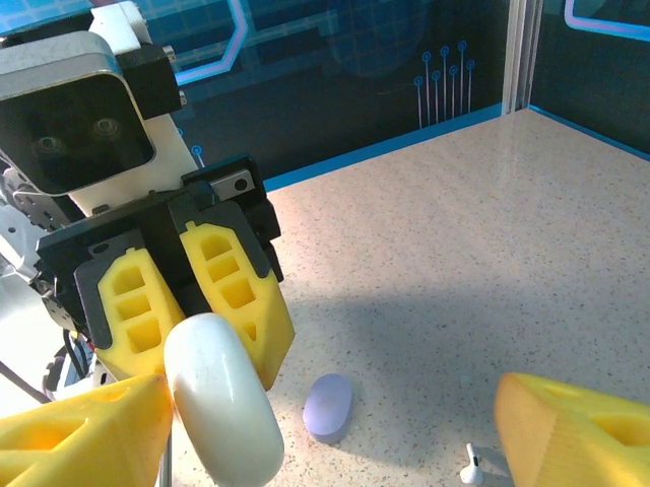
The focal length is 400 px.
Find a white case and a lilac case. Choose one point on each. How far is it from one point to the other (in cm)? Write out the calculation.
White case: pixel (223, 416), depth ~ 9.3 cm
Lilac case: pixel (328, 405), depth ~ 35.1 cm
Gap in the image plane ~ 10.3 cm
Depth gap = 35.1 - 9.3 = 25.8 cm
Distance = sqrt(gap in the image plane**2 + depth gap**2) = sqrt(10.3**2 + 25.8**2) = 27.8 cm
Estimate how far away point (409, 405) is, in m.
0.364
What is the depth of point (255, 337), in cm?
13.3
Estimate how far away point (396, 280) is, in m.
0.488
